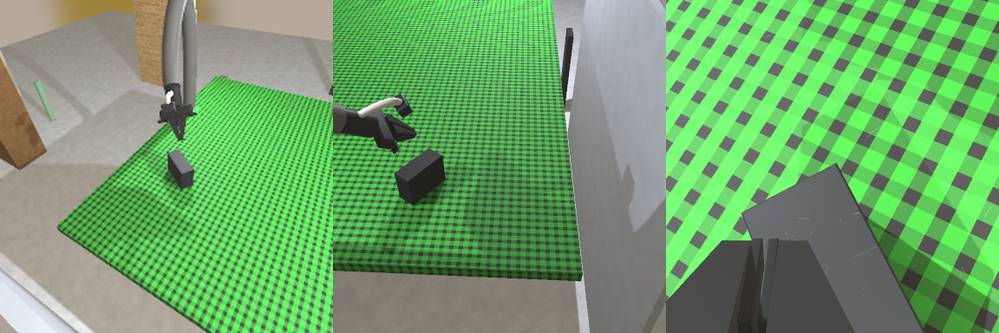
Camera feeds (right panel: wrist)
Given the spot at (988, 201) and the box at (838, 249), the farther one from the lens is the spot at (988, 201).
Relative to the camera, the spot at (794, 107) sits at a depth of 0.292 metres.
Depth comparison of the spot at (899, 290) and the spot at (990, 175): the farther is the spot at (990, 175).
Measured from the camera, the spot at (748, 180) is 0.280 metres away.
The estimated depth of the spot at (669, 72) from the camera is 0.324 metres.
